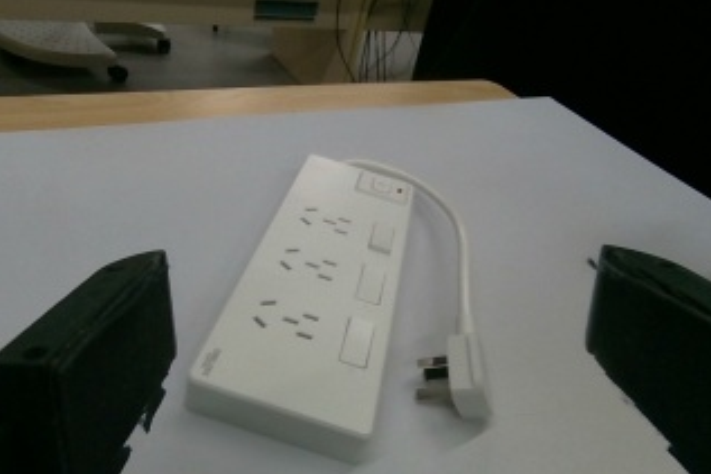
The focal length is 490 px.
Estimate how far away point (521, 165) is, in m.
0.492
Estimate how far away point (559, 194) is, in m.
0.463
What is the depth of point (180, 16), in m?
1.353
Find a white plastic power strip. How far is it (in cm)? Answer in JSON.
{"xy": [285, 378], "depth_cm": 22.3}
